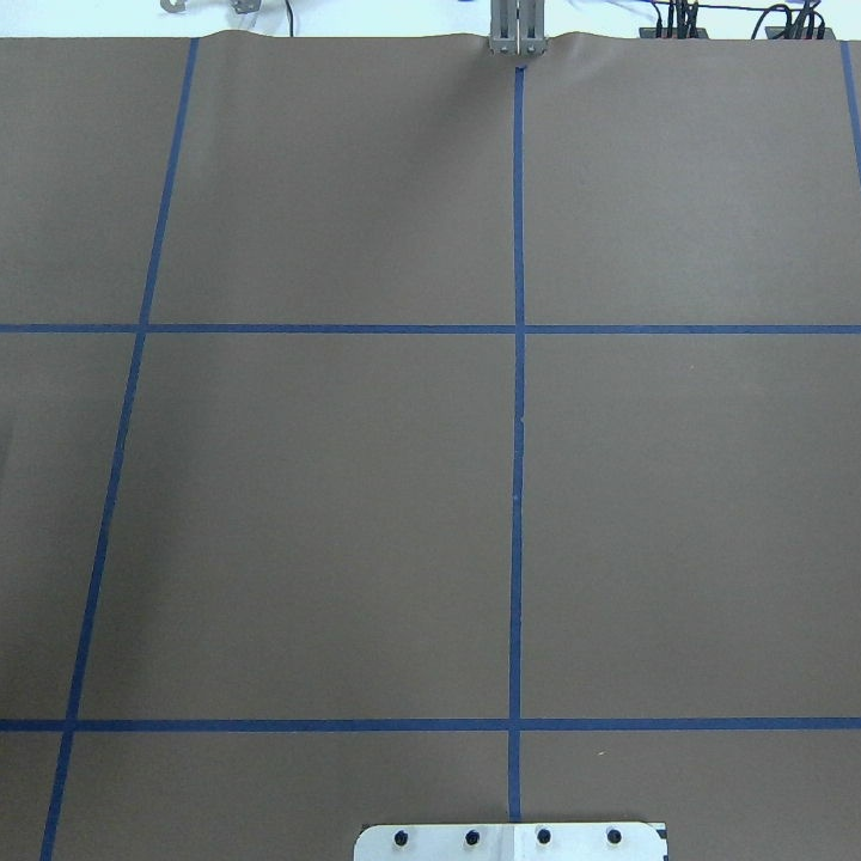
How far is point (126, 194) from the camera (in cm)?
95.3
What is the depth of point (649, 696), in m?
0.767
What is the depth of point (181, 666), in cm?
76.9
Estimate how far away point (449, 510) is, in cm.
82.8
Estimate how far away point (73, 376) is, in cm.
87.2
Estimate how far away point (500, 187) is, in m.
0.970
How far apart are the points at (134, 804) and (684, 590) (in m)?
0.528
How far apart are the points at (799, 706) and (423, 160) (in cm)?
71.3
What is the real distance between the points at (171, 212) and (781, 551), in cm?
75.7
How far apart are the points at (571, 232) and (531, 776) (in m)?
0.570
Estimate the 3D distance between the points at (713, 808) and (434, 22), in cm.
107.0
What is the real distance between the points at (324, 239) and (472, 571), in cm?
41.3
